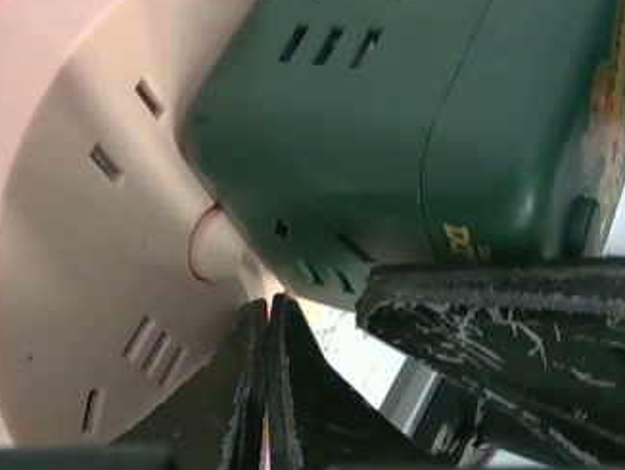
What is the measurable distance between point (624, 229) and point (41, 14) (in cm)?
65.2

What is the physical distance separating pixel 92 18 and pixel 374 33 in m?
0.042

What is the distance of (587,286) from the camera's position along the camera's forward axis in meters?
0.095

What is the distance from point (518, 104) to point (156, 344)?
0.071 meters

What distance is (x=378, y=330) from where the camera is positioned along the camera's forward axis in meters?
0.116

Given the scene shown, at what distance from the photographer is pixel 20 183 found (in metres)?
0.098

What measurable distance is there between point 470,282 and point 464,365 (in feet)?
0.052

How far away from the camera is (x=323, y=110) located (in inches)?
4.33

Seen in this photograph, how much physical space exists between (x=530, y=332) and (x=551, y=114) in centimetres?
2.8

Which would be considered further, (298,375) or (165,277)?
(165,277)

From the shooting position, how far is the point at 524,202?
9.7cm

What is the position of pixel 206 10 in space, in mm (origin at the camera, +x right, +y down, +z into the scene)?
(-17, -36, 119)

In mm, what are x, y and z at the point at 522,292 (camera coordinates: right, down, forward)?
(27, 7, 99)

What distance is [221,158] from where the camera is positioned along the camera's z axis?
119mm

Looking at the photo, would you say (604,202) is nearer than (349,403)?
No

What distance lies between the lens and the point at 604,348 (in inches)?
3.74

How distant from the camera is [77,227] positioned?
107 millimetres

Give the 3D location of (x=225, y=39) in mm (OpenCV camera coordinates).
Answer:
(-15, -33, 125)

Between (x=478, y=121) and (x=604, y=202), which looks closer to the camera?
(x=478, y=121)

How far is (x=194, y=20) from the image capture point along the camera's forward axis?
0.118m

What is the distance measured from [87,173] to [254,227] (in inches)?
1.34
